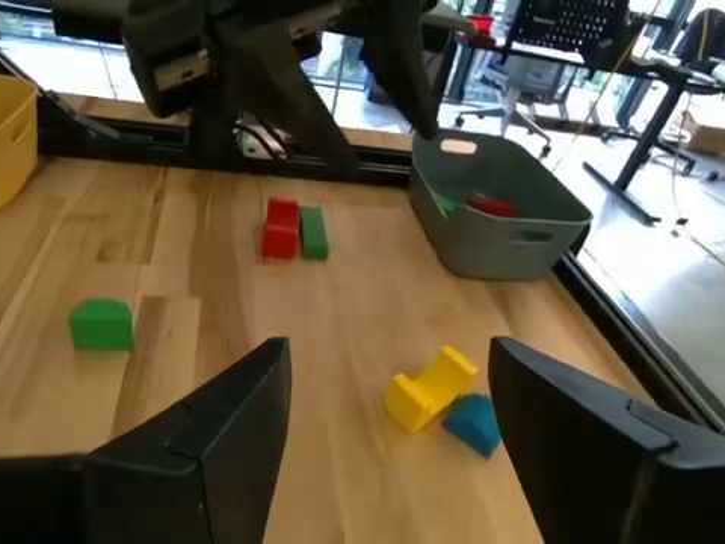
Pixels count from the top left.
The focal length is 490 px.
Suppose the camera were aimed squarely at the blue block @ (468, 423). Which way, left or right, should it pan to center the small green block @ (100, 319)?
left
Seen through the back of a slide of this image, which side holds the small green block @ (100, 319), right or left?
right
